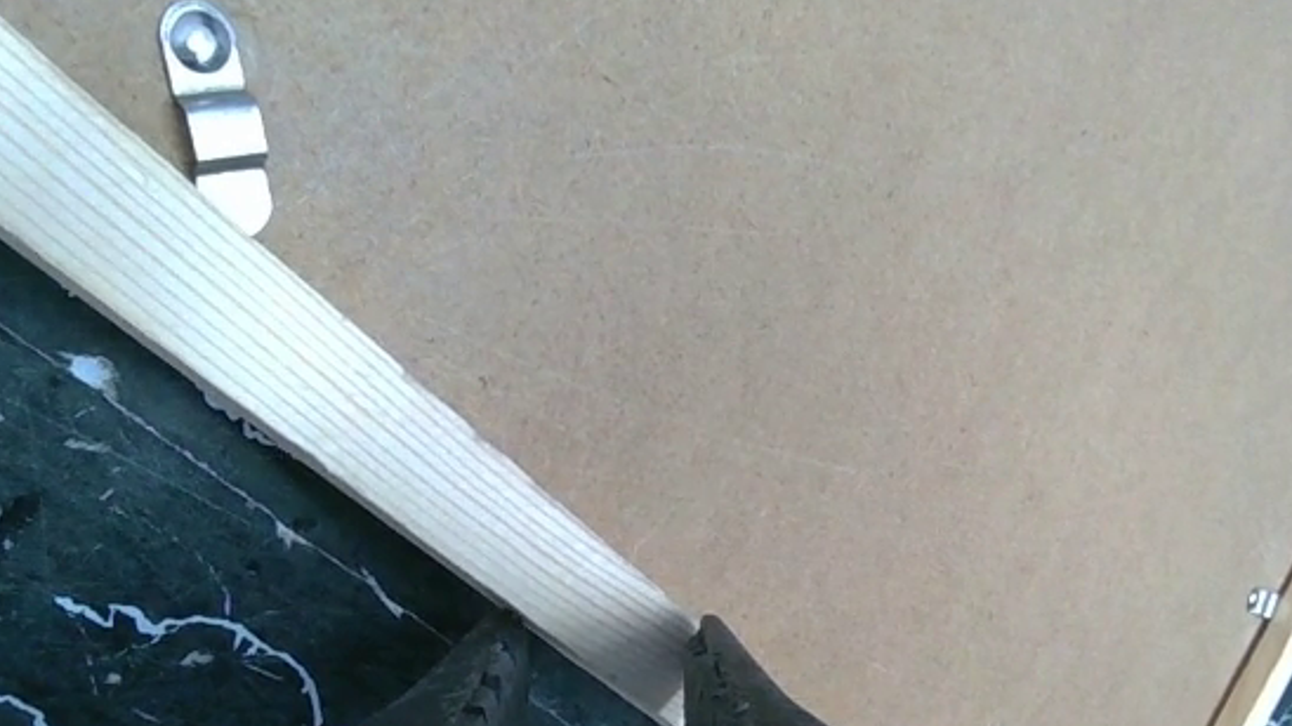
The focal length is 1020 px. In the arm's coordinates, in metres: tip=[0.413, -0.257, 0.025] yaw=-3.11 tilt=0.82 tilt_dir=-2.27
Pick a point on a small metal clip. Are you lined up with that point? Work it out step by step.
Small metal clip: at (196, 36)
Spot straight below the gripper: (596, 628)
Gap right in the picture ≈ -0.047 m
Gap up in the picture ≈ 0.077 m
Picture right, in the arm's axes = (cos(yaw), sin(yaw)) = (cos(-3.11), sin(-3.11)) = (-1.000, -0.032)
Picture up, in the arm's axes = (-sin(yaw), cos(yaw)) = (0.032, -1.000)
Move = gap right · picture right + gap up · picture up = -0.047 · (-1.000, -0.032) + 0.077 · (0.032, -1.000) = (0.049, -0.075) m
New position = tip + move = (0.413, -0.257) + (0.049, -0.075) = (0.462, -0.332) m
Distance to move = √(0.049² + (-0.075)²) = 0.090 m
Lined up (within 0.02 m)? 0.090 ≥ 0.02, so no
